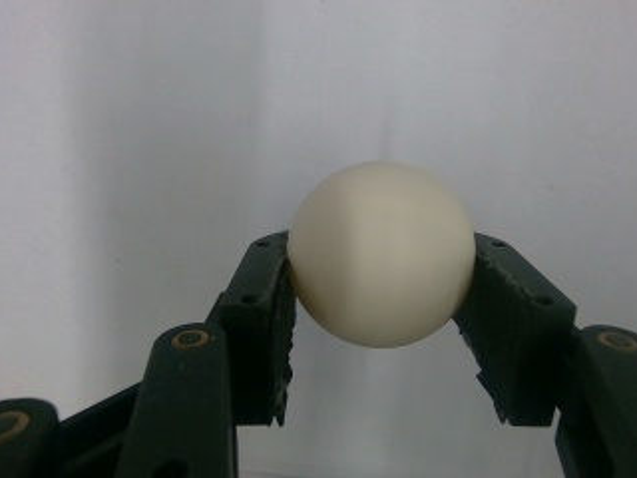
Depth reading at the surface at 184,112? Answer: 16 cm from the camera.
Depth reading at the surface at 30,230? Answer: 18 cm from the camera.
Depth reading at the surface at 385,152? Answer: 15 cm from the camera.
Depth reading at the surface at 301,162? Answer: 16 cm from the camera.
Depth reading at the surface at 361,447? Answer: 18 cm from the camera.
Depth reading at the surface at 391,297? Answer: 7 cm from the camera.
Where along the depth axis is the surface at 319,48, counting from the camera? Answer: It's about 15 cm away.
